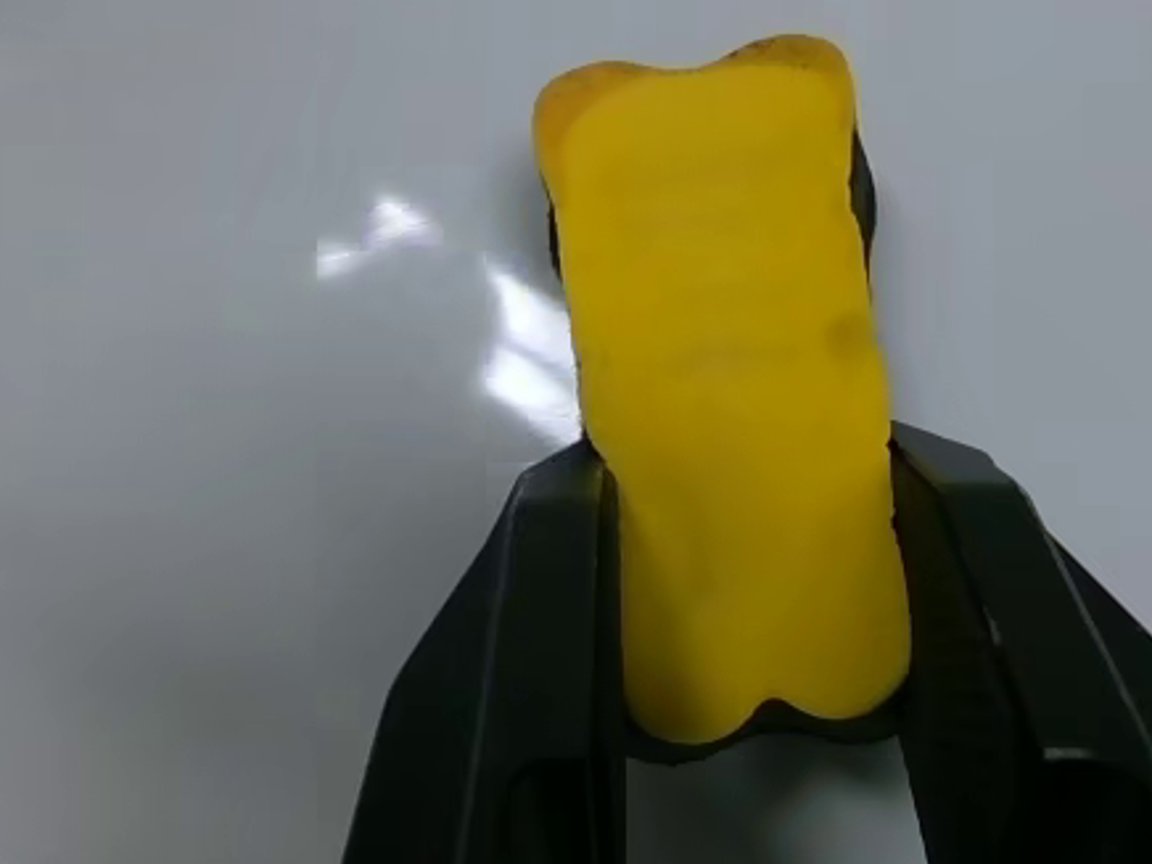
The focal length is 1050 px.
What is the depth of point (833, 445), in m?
0.092
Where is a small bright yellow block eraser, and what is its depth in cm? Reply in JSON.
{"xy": [735, 397], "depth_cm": 9.3}
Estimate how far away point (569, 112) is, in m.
0.109
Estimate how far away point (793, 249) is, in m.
0.100
